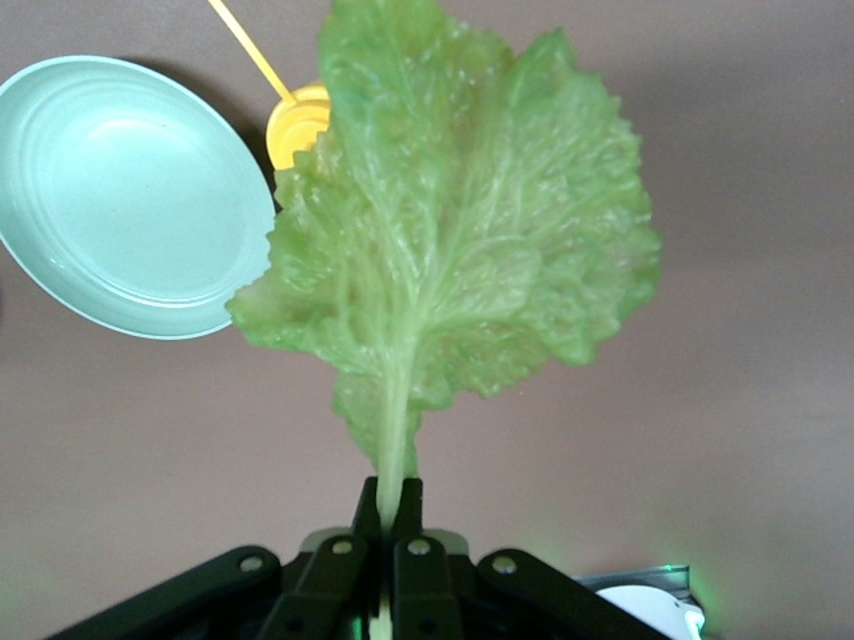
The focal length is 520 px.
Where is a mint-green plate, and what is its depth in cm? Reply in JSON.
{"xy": [138, 212], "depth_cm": 37.4}
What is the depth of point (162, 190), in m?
0.37
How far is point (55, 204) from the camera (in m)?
0.37
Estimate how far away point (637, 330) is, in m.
0.42
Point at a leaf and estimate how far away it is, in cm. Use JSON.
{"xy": [463, 239], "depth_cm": 12.8}
